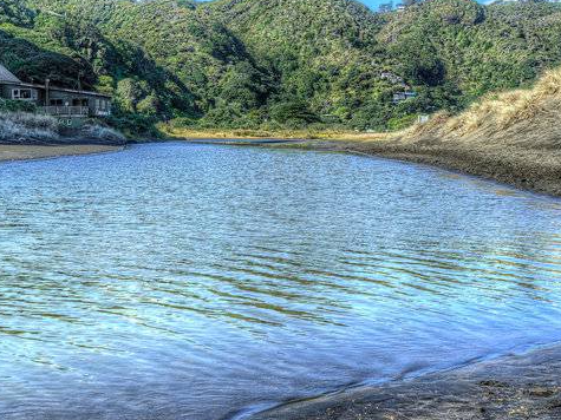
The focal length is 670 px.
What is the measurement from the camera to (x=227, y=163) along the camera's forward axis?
36.2 meters

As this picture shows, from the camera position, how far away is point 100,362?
15.1 feet

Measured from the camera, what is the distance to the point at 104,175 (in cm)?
2507

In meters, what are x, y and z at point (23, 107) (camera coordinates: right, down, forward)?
(-25.98, -10.33, 64.92)

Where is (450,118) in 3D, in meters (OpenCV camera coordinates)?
(10.55, -5.73, 42.89)

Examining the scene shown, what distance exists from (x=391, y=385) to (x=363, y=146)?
46.6 m

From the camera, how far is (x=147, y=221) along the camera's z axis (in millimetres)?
12456

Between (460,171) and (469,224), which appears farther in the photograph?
(460,171)

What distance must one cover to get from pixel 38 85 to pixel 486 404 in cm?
7943

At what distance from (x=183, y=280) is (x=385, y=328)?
2.64 meters

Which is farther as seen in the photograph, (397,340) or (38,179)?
(38,179)

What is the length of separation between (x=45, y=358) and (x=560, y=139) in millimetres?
23319

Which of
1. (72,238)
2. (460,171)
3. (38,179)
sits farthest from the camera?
(460,171)

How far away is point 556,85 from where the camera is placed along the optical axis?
2986cm

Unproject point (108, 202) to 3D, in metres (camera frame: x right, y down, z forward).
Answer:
(-4.11, -0.18, 15.53)

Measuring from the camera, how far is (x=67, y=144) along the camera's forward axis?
5132 centimetres

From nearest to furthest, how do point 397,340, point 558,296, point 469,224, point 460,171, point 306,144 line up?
1. point 397,340
2. point 558,296
3. point 469,224
4. point 460,171
5. point 306,144

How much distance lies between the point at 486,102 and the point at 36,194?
2609 centimetres

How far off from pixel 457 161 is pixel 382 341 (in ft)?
82.3

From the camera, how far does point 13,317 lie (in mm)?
5663

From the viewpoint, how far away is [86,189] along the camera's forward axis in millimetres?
18818

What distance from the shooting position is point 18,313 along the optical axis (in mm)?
5826
